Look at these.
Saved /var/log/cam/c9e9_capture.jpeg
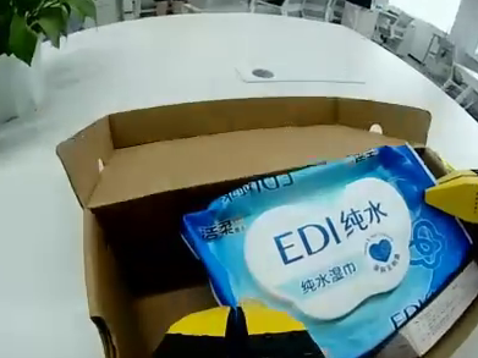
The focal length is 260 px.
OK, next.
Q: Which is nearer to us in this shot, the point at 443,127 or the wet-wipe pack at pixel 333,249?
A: wet-wipe pack at pixel 333,249
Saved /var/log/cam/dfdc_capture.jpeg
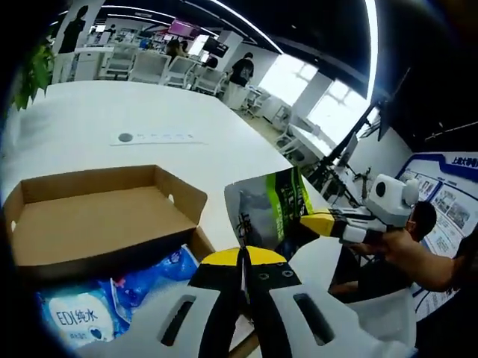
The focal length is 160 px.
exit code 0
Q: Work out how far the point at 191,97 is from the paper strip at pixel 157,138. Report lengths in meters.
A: 0.525
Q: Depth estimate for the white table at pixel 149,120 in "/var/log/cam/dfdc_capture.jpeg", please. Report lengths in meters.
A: 0.422
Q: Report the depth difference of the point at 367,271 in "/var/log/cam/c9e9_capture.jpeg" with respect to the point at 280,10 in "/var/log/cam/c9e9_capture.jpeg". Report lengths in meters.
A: -2.267
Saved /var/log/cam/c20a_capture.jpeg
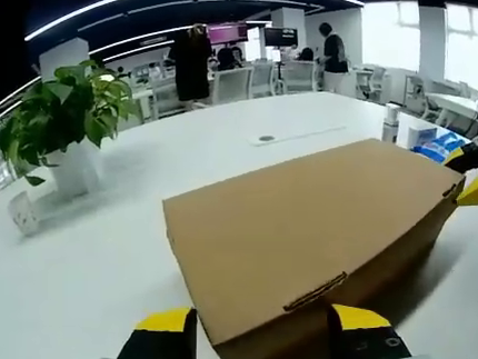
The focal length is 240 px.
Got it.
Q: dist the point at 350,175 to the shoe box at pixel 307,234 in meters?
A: 0.087
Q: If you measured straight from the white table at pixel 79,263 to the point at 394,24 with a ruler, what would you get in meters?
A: 6.225
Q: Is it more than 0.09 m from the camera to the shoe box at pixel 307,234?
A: yes
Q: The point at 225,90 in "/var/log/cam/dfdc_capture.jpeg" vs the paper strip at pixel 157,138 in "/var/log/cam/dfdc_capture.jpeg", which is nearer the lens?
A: paper strip at pixel 157,138 in "/var/log/cam/dfdc_capture.jpeg"
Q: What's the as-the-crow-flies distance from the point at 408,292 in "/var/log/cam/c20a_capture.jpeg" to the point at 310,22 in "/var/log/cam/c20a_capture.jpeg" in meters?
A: 7.808
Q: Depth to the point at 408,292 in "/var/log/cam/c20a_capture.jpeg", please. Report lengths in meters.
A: 0.174
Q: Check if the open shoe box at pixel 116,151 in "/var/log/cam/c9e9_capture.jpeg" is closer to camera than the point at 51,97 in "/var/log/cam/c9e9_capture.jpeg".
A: yes
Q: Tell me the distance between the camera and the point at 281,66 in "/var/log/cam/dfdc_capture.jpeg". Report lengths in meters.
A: 4.581
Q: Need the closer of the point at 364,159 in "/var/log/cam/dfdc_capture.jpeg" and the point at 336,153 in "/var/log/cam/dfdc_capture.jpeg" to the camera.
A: point at 336,153 in "/var/log/cam/dfdc_capture.jpeg"
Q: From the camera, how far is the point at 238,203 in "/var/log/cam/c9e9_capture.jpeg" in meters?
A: 0.148
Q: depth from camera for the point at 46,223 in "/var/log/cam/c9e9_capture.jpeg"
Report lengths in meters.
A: 0.209
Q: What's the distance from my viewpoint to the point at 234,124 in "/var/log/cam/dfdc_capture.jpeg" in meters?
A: 0.779
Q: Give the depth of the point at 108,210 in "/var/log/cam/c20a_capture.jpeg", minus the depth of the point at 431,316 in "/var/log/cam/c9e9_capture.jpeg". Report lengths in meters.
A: 0.275
